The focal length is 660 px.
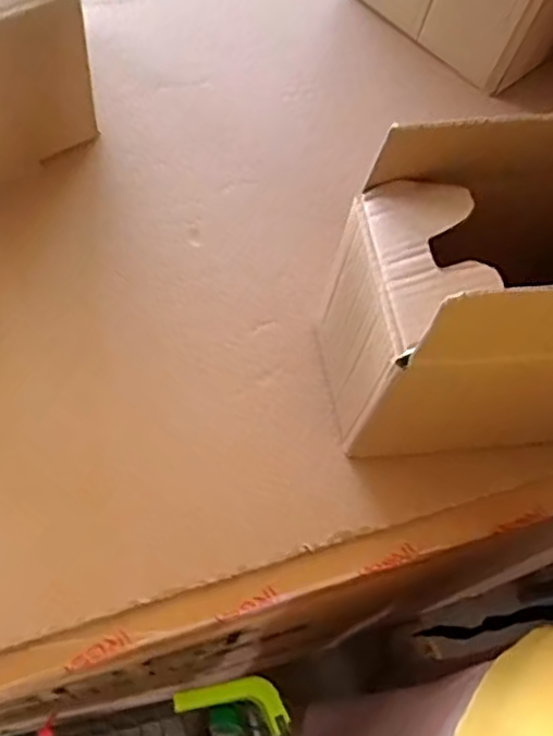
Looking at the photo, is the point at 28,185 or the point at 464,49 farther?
the point at 464,49

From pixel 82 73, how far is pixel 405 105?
0.375 m

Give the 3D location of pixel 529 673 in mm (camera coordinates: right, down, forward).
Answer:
(158, 197, 450)

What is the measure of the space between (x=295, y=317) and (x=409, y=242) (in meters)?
0.181

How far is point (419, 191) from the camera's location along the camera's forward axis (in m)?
0.437

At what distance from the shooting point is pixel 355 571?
0.502 metres

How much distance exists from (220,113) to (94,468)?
0.401 meters

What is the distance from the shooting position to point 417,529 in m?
0.526

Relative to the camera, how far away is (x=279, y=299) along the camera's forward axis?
599 mm

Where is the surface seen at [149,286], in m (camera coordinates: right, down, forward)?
(-0.120, -0.075, 0.591)

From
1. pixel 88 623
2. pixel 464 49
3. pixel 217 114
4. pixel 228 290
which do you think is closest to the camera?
pixel 88 623

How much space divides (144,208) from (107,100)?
139 millimetres

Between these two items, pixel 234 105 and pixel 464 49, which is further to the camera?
pixel 464 49

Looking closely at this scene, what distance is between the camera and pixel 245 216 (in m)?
0.635

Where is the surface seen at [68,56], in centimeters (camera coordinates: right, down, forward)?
(-18.3, -27.1, 55.0)

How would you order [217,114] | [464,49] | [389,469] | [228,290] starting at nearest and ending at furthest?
[389,469] < [228,290] < [217,114] < [464,49]

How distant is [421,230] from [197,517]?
26.5 centimetres

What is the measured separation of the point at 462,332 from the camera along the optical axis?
374mm

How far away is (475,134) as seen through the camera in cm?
41.3

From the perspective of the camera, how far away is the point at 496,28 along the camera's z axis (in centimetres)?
75.7

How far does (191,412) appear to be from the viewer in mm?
554

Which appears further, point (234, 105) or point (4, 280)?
point (234, 105)

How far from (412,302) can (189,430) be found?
0.742ft
